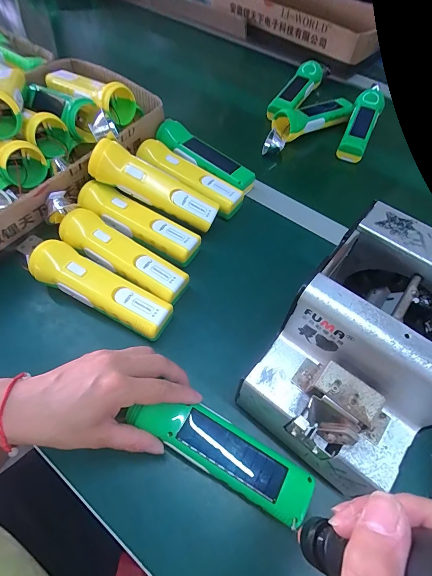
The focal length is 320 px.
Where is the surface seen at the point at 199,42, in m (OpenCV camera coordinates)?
(-0.045, -0.683, 0.888)

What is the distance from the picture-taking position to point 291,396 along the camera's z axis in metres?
0.246

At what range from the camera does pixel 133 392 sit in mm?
241

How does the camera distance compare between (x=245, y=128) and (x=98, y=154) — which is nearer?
(x=98, y=154)

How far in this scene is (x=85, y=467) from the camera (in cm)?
28.6

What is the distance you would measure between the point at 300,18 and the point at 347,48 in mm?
127

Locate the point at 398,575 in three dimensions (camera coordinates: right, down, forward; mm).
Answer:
(65, 103, 115)

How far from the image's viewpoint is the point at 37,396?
23.1 cm

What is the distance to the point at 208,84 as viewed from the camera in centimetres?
112.8

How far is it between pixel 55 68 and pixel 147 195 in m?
0.328

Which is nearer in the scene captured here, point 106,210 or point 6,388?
point 6,388

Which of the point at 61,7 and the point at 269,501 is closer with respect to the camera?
the point at 269,501

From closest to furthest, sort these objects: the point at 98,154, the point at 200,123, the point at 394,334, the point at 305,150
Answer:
1. the point at 394,334
2. the point at 98,154
3. the point at 305,150
4. the point at 200,123

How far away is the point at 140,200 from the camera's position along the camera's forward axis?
16.08 inches

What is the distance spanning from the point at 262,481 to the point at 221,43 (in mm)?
994

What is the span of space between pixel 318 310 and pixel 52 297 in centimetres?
30.2

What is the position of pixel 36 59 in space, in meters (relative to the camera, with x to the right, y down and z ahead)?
(-0.297, -0.378, 0.528)

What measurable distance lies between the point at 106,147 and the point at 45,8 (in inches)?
44.20

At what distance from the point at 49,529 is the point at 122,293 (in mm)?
324

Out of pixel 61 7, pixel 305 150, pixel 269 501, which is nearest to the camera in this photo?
pixel 269 501

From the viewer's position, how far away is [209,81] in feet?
3.623

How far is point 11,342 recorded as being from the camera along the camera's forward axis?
0.362m

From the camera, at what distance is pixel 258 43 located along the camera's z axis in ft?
2.601
